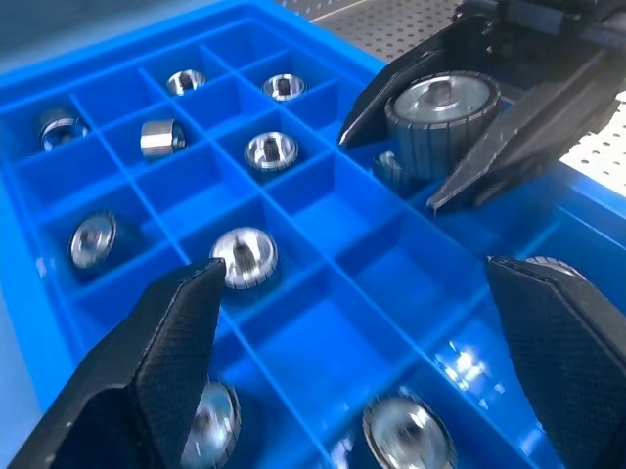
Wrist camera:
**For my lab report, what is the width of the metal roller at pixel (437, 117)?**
0.040 m

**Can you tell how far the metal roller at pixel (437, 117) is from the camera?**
0.126 m

